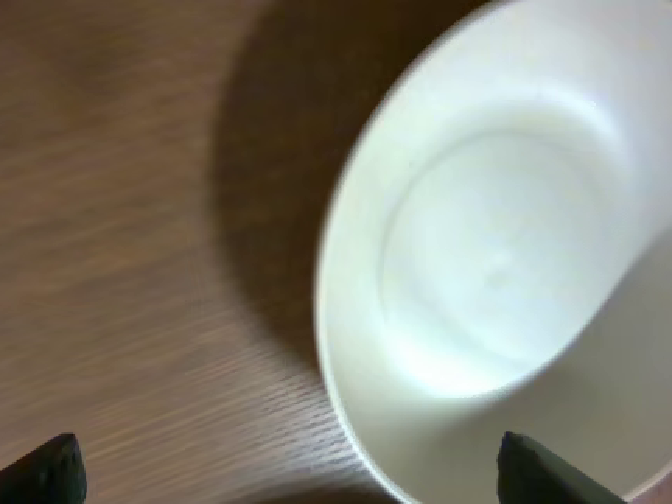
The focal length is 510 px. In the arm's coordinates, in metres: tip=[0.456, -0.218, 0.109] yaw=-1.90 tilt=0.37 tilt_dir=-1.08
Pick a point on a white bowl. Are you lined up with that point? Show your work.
White bowl: pixel (549, 274)
Where the gripper would land: (210, 324)
Gap right in the picture ≈ 0.153 m
Gap up in the picture ≈ 0.015 m
Picture right, in the arm's axes = (cos(yaw), sin(yaw)) = (cos(-1.90), sin(-1.90)) = (-0.323, -0.946)
Picture up, in the arm's axes = (-sin(yaw), cos(yaw)) = (0.946, -0.323)
Move = gap right × picture right + gap up × picture up = 0.153 × (-0.323, -0.946) + 0.015 × (0.946, -0.323) = (-0.035, -0.150) m
New position = tip + move = (0.456, -0.218) + (-0.035, -0.150) = (0.421, -0.368) m
Length of the move = √((-0.035)² + (-0.150)²) = 0.154 m
Lined up (within 0.02 m)? 0.154 ≥ 0.02, so no
